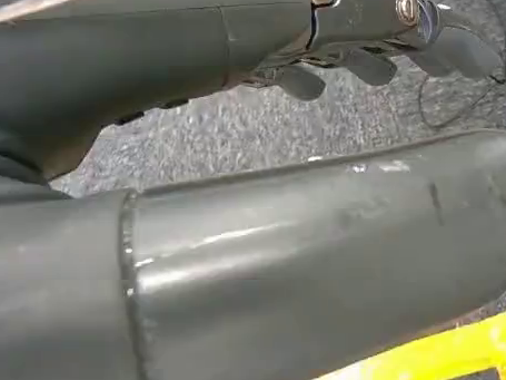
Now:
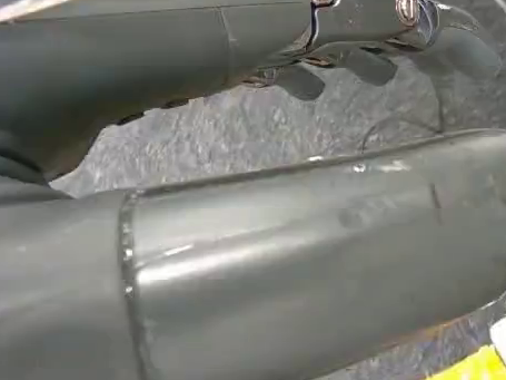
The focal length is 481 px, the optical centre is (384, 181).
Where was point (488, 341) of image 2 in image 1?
out of view
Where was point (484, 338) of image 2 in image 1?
out of view
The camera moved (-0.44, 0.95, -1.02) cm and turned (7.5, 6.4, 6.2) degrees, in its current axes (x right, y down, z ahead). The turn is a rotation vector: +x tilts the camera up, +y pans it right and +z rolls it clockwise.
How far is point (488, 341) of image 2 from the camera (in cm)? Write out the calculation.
Match in image 1: out of view, so can't triangulate
Depth ≈ 55.3 cm
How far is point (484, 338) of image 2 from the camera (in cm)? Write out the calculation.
Match in image 1: out of view, so can't triangulate
Depth ≈ 55.5 cm
